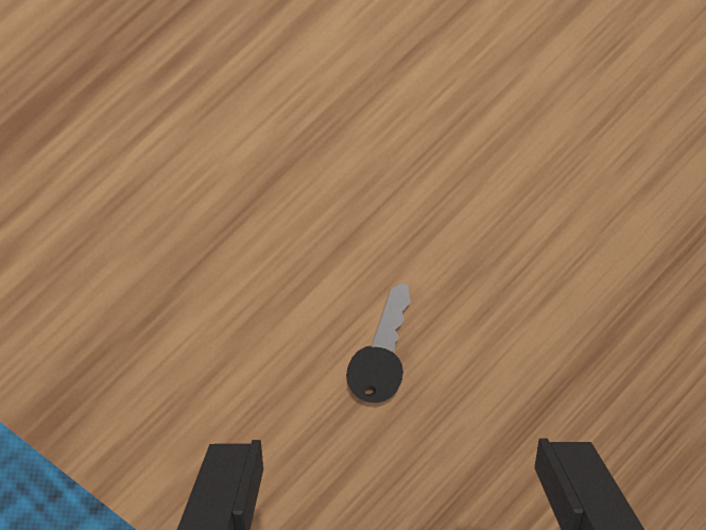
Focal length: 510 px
* **distance camera to the key at (x=380, y=354):** 7 in.
* **the spot at pixel (x=107, y=387) depth from viewpoint:** 7 in.
* **the spot at pixel (x=110, y=276) depth estimate:** 6 in.
* **Euclidean distance the spot at pixel (x=2, y=415) to the key at (x=380, y=354):** 5 in.
* **viewer distance to the spot at pixel (x=2, y=415):** 6 in.
* **Euclidean distance the spot at pixel (x=203, y=148) to the spot at pixel (x=110, y=276):** 2 in.
